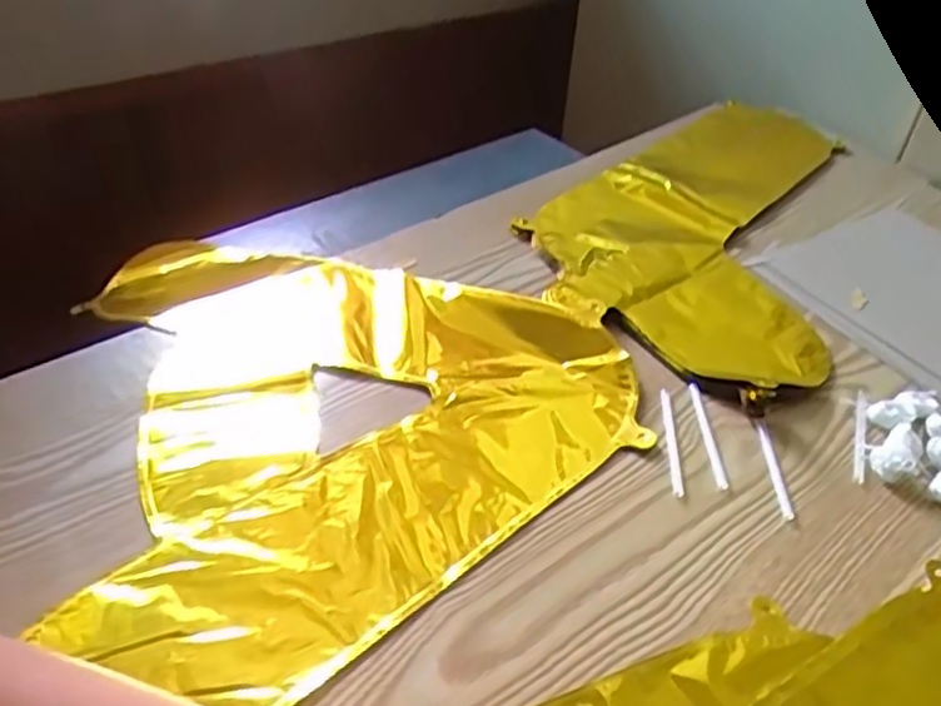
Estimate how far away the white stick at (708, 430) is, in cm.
46.3
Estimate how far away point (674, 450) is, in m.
0.453
